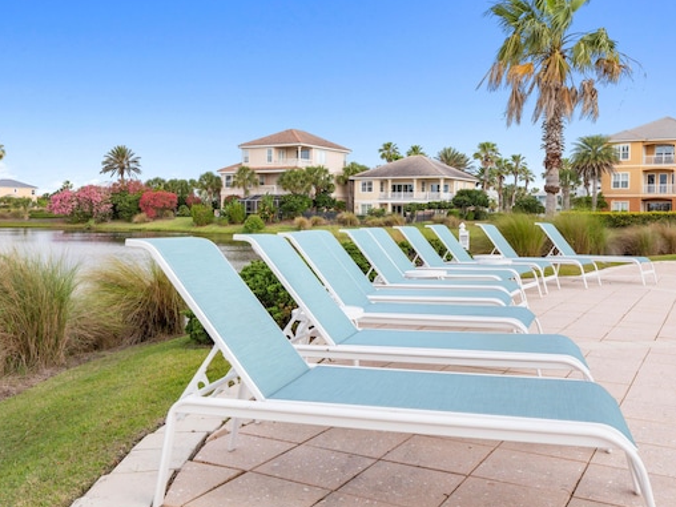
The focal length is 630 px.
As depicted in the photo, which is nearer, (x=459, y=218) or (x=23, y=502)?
(x=23, y=502)

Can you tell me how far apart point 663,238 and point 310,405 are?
649 inches

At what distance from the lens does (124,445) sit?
3.24 metres

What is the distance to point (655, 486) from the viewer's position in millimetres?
2618

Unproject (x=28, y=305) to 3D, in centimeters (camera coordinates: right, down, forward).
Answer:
(-299, 50, 607)

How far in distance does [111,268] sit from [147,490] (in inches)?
222

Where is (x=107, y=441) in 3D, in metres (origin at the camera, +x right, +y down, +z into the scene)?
(-1.22, 0.99, 3.33)

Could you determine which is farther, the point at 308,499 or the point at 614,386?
the point at 614,386

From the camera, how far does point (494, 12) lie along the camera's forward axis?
63.7ft

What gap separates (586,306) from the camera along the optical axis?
7622 mm

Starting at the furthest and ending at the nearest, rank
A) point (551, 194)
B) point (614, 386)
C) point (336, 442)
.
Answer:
point (551, 194) → point (614, 386) → point (336, 442)

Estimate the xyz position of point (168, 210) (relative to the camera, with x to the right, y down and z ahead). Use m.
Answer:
(-14.16, -3.56, 52.58)

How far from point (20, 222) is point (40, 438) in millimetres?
52354

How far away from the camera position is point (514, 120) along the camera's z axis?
66.5ft

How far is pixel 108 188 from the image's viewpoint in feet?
176

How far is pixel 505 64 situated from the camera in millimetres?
19338

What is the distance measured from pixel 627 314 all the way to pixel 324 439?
4996 mm

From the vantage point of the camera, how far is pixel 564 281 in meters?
10.5

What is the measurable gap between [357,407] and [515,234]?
12.0 meters

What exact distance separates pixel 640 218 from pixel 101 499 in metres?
22.8

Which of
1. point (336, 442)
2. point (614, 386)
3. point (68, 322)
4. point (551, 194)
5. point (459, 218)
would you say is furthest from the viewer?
point (459, 218)

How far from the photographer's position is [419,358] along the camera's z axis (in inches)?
131

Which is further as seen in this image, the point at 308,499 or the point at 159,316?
the point at 159,316
